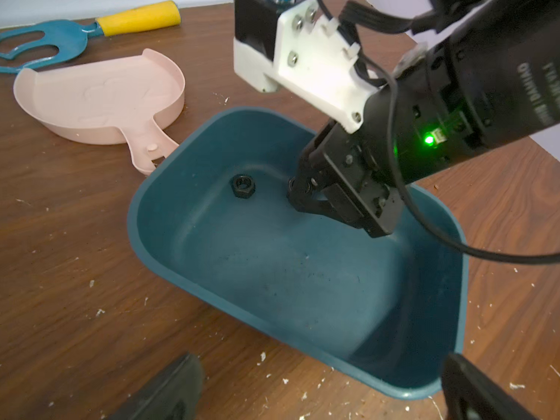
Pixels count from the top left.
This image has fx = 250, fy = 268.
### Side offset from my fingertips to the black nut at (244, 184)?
77mm to the left

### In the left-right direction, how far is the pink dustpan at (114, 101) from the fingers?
225mm to the left

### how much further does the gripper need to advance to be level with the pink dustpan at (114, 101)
240mm

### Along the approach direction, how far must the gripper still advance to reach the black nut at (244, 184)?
184mm

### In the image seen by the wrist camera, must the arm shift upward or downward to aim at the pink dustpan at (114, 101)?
up

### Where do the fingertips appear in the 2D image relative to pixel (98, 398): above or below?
above

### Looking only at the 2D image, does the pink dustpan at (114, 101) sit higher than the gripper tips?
yes

